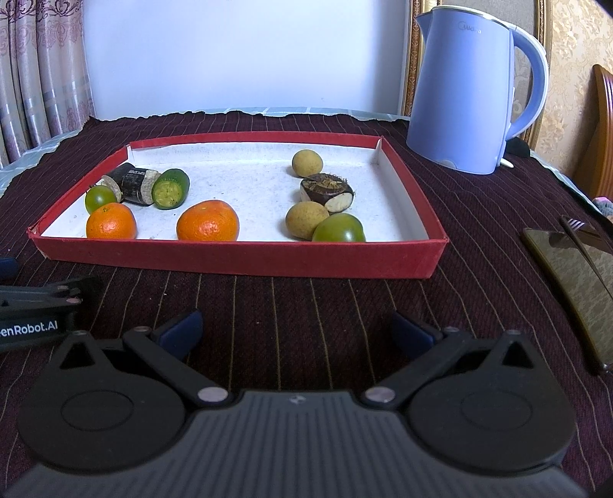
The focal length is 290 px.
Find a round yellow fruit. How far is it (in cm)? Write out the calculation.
Location: (303, 217)
Opposite edges: (291, 235), (316, 203)
Size in pixels = √((316 − 291)² + (235 − 203)²) = 41 px
Real size ≈ 2.8 cm
Distance from the camera = focal length × real size / size in pixels = 290 × 2.8 / 41 = 19.8 cm
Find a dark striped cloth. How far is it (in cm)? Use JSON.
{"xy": [273, 332], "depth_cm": 15.0}
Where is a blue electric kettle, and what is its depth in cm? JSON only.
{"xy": [460, 126], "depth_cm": 31.2}
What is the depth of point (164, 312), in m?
0.157
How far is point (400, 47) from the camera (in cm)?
62.4
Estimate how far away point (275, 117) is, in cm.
49.6
